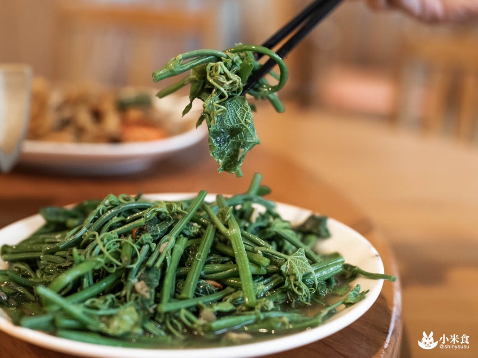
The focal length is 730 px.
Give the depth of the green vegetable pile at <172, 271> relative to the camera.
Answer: 40.2 cm
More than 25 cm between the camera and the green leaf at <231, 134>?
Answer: yes
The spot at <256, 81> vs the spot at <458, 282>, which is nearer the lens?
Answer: the spot at <256, 81>
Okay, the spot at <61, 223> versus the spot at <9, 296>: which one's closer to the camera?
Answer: the spot at <9, 296>
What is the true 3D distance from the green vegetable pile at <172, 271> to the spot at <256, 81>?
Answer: 12.5 cm
